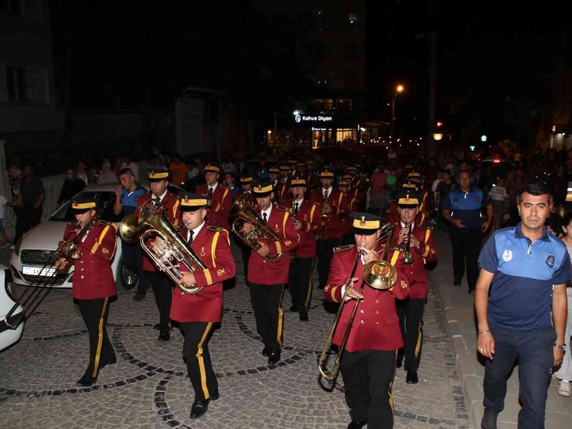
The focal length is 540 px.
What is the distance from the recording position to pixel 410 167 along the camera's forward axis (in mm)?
18044

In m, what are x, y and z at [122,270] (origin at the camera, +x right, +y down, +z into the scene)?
(-2.84, 0.97, 9.33)

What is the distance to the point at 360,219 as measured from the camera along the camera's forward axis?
4.41 m

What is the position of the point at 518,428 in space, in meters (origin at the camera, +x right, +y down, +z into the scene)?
(1.94, 1.79, 4.53)

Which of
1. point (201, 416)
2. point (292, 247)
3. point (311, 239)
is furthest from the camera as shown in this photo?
point (311, 239)

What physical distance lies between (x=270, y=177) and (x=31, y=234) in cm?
571

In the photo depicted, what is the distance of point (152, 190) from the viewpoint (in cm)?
782

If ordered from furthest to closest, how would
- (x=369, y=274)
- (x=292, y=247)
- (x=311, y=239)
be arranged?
1. (x=311, y=239)
2. (x=292, y=247)
3. (x=369, y=274)

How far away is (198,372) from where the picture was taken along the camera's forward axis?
5268 millimetres

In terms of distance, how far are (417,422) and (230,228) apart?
7046 mm

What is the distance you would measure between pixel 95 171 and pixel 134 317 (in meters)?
9.63

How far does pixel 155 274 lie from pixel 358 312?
3.65 metres

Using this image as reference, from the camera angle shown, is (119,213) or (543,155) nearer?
(119,213)

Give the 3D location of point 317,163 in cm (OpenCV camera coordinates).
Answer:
(133, -213, 2248)

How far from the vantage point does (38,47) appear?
24.8 m

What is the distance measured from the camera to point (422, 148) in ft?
130

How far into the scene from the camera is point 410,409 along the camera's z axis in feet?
18.2

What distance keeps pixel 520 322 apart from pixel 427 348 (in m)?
2.96

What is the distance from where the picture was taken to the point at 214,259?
5300mm

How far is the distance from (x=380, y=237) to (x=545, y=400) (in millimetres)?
1845

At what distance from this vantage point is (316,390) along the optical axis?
5940mm

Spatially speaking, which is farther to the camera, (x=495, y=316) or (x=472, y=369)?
(x=472, y=369)

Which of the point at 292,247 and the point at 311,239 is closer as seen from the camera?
the point at 292,247
